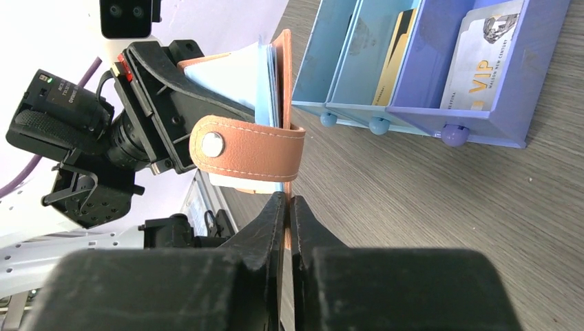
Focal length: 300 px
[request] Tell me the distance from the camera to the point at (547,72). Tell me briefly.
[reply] 22 centimeters or so.
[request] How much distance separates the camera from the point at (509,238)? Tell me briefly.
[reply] Somewhere near 21 centimeters.
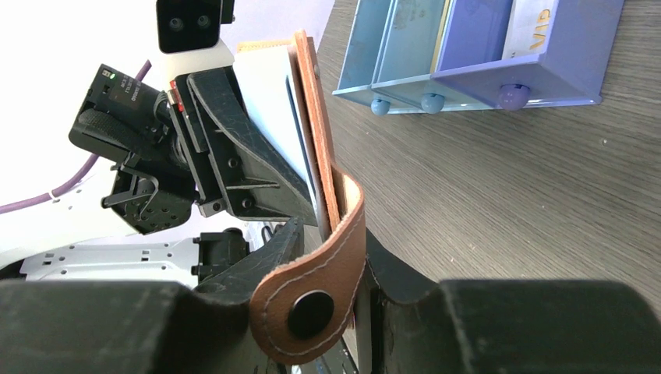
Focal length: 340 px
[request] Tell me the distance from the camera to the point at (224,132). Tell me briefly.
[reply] 21 centimeters or so.
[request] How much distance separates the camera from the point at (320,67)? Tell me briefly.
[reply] Somewhere near 59 centimeters.
